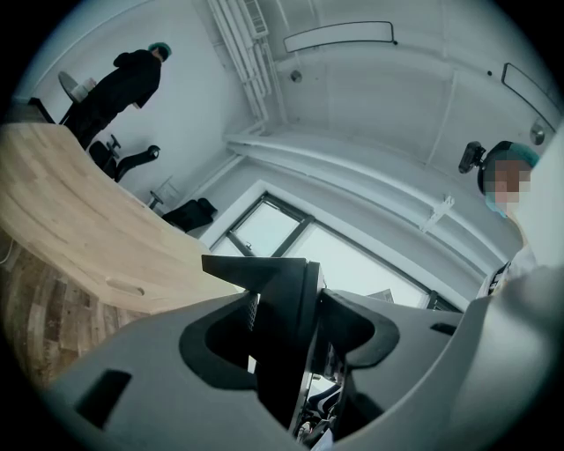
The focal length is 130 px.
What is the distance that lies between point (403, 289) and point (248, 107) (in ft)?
12.533

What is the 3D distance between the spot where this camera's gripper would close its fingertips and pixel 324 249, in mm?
1521

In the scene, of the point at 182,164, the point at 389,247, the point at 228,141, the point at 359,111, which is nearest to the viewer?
the point at 389,247

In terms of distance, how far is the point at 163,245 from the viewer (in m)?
0.544

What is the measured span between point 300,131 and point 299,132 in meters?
0.059

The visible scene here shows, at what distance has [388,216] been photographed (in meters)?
1.167

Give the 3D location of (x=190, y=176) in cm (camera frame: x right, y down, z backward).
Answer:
(-174.3, -89.9, -204.8)

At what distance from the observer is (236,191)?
1.961m

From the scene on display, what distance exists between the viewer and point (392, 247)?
103.5 cm

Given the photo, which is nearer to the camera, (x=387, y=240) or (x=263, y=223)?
(x=387, y=240)

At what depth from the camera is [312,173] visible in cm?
138.1

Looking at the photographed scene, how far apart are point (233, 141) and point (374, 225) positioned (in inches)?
95.00

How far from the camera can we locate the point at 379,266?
127.1 cm

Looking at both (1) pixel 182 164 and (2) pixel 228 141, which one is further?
(2) pixel 228 141

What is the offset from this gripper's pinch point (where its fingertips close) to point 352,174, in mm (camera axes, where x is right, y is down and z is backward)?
(592, -524, -1006)

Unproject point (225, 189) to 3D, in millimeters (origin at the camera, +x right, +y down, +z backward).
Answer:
(-1030, -606, -2082)

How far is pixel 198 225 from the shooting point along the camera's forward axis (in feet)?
5.196

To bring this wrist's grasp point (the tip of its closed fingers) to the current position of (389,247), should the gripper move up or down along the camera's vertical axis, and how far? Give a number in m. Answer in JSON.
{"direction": "down", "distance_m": 0.141}

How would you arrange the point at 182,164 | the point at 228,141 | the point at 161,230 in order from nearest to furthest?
the point at 161,230 → the point at 182,164 → the point at 228,141

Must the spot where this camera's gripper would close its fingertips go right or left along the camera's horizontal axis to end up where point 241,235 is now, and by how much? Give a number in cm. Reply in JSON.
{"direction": "left", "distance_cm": 67.9}

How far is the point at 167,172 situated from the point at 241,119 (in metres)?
1.694

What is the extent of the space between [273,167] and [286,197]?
0.561 m

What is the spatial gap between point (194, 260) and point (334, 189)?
4.900 ft

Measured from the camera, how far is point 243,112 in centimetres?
212.3

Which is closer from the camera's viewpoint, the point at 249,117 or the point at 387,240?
the point at 387,240

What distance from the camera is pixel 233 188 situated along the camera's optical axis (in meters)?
2.030

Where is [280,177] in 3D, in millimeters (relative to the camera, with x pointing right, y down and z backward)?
(-87, -700, -1859)
